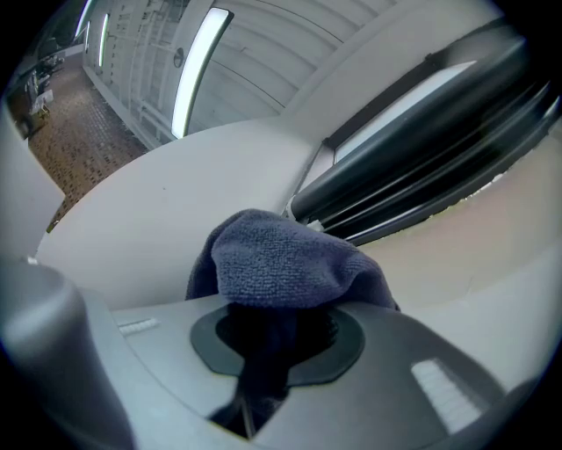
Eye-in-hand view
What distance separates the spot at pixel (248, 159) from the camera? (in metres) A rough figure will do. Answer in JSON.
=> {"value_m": 0.31}
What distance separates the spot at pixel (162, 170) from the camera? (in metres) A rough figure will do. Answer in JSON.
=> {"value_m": 0.17}
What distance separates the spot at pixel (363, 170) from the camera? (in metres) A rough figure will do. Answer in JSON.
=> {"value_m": 0.12}
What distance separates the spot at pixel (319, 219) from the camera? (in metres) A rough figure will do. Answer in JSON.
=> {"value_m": 0.16}
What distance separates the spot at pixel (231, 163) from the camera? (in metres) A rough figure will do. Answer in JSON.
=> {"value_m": 0.27}
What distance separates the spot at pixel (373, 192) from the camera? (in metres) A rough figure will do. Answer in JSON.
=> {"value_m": 0.12}
